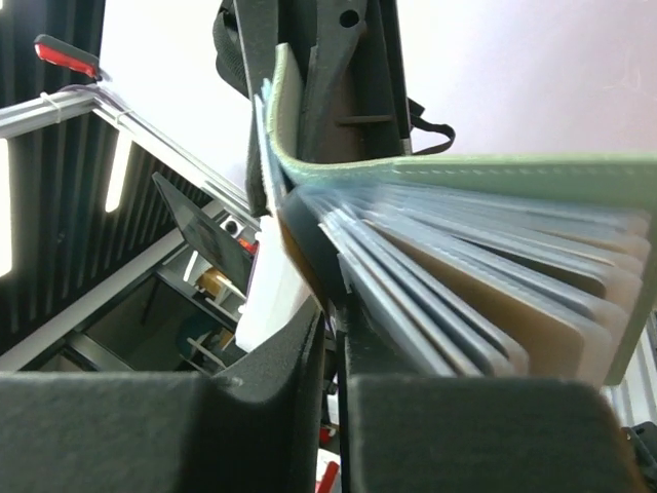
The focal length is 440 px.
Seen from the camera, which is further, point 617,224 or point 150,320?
point 150,320

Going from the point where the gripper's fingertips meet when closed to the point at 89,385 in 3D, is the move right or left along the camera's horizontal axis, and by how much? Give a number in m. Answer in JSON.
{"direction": "left", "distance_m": 0.020}

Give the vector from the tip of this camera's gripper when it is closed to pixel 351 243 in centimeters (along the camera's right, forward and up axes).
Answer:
(0.3, -5.2, 1.9)

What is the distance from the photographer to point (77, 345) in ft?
13.240

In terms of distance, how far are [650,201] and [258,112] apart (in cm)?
11.8

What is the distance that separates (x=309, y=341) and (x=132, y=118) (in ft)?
2.766

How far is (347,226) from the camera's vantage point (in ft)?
0.327

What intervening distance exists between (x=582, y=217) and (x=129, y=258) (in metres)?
4.946

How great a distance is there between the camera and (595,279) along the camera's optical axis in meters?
0.083

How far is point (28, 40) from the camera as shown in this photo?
248.1 cm

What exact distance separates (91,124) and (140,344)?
2262mm

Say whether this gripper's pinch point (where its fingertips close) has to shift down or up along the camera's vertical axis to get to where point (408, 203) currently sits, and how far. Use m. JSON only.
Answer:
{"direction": "up", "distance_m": 0.028}

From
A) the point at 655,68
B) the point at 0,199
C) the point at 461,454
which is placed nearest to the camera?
the point at 461,454

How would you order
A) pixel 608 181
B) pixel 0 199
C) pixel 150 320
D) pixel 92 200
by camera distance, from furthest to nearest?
pixel 150 320 → pixel 92 200 → pixel 0 199 → pixel 608 181

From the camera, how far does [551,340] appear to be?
0.088 m

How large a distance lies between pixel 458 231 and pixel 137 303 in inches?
195.65

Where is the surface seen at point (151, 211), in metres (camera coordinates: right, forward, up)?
(-1.727, 4.413, 0.348)

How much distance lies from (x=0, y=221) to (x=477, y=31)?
130.61 inches

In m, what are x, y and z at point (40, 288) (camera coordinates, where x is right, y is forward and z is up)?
(-2.338, 3.700, -0.338)

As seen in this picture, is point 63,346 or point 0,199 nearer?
point 0,199

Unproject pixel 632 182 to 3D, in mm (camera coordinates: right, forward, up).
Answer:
(54, 74, 11)

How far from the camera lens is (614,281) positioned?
81mm

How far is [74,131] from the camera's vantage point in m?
3.015

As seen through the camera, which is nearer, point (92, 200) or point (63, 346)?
point (92, 200)

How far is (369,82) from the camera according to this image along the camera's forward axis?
18.5cm

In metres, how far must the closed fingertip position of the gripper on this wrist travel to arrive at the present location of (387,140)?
0.079

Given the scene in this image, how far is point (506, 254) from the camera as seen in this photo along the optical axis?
9.1 centimetres
